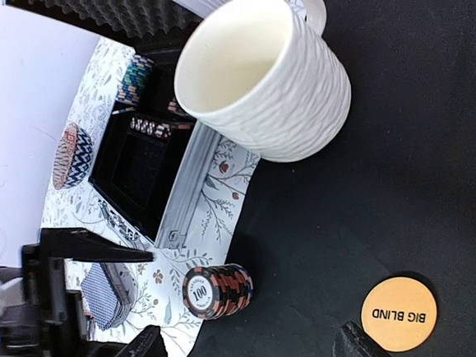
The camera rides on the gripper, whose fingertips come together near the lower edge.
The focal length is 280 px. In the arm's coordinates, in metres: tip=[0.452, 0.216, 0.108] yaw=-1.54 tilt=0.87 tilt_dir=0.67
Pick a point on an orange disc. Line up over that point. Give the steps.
Orange disc: at (399, 308)
Spot straight below the gripper: (336, 298)
Error right in the image ~ 0.043 m
Error up in the image ~ -0.007 m
Image right, in the arm's axes = (cos(yaw), sin(yaw)) = (cos(-1.54), sin(-1.54)) = (0.031, -1.000)
Image up, in the arm's axes = (-sin(yaw), cos(yaw)) = (1.000, 0.031)
Move = error right * image right + error up * image up = 0.043 * (0.031, -1.000) + (-0.007) * (1.000, 0.031) = (-0.006, -0.043) m
Target = tip + move = (0.452, 0.216) + (-0.006, -0.043) = (0.446, 0.173) m
Length of the move = sqrt((-0.006)**2 + (-0.043)**2) = 0.043 m
Lined up to begin with (within 0.02 m)? 0.043 >= 0.02, so no
